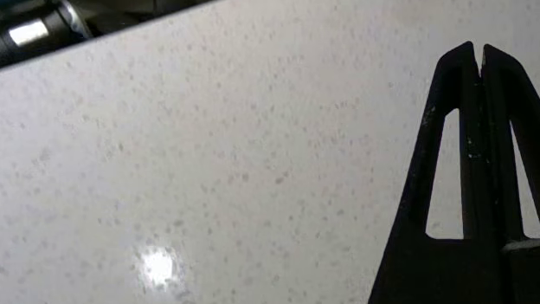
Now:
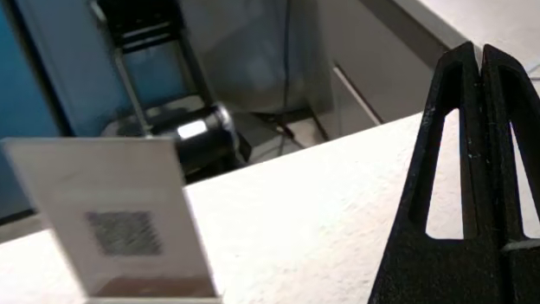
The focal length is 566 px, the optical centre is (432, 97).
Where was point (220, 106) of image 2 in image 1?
[64, 2]
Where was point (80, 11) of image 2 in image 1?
out of view
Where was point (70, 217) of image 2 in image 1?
out of view
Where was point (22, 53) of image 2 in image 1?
out of view
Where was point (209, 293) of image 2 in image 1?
out of view
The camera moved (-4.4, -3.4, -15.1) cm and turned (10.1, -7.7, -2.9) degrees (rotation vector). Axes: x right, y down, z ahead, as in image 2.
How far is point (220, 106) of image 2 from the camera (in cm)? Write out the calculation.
Same point in image 1: (64, 2)
Lens distortion: too large to triangulate
Estimated depth ~ 126.5 cm
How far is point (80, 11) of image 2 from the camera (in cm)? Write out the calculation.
Same point in image 1: out of view, so can't triangulate
Estimated depth ~ 150.1 cm
